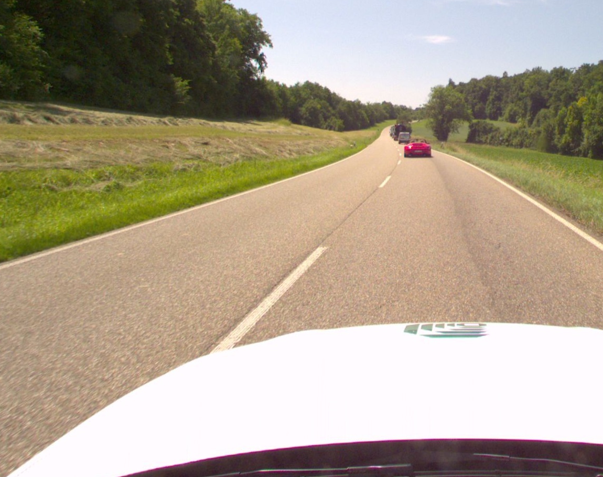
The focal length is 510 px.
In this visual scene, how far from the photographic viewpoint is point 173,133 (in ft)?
81.2

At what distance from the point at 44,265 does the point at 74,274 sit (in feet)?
3.32

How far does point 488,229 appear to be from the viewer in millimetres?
7806

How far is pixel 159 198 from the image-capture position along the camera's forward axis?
1345 centimetres

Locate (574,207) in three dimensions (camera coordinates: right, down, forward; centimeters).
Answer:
(511, -44, 877)

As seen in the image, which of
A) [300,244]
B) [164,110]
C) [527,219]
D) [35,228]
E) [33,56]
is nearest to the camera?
[300,244]

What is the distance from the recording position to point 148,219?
11.1 metres

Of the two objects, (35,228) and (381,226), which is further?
(35,228)

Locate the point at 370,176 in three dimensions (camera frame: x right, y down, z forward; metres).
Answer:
(2.65, -2.25, 19.21)

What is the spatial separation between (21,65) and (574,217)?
3061 cm

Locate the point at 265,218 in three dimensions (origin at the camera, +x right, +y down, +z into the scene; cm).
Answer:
(-57, -40, 1023)

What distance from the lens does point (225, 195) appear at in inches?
573

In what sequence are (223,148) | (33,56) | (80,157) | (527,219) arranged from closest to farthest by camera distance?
(527,219) < (80,157) < (223,148) < (33,56)

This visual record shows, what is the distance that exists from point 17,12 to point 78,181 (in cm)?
2898

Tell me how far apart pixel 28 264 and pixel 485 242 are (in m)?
5.86

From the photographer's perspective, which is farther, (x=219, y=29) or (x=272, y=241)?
(x=219, y=29)

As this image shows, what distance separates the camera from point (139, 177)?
54.1 feet

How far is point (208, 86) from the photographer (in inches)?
2684

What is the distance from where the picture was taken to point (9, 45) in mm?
29520

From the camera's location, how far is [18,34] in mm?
31558

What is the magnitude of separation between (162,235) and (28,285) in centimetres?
269

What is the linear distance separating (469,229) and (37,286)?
17.9 ft

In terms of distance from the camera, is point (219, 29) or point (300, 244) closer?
point (300, 244)
